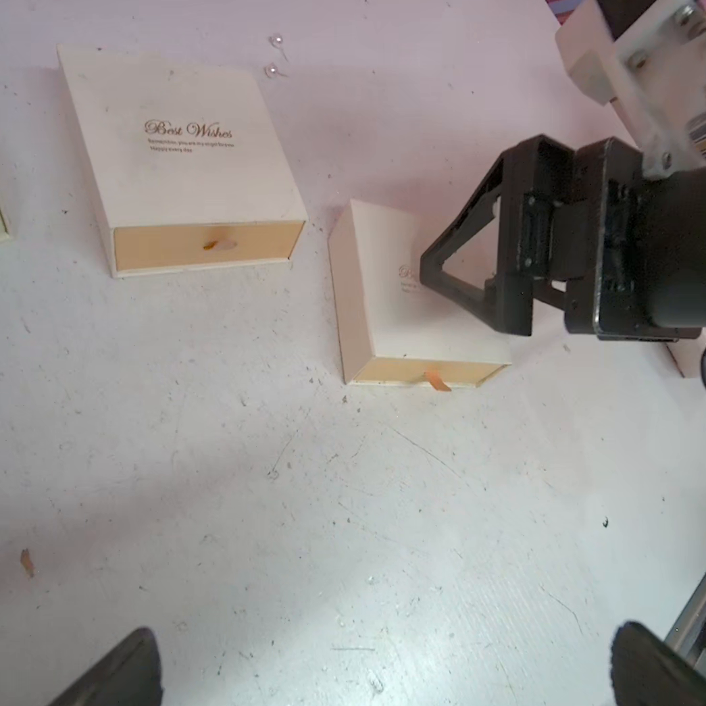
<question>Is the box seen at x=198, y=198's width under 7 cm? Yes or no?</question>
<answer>no</answer>
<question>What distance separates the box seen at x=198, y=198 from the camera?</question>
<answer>20.7 cm</answer>
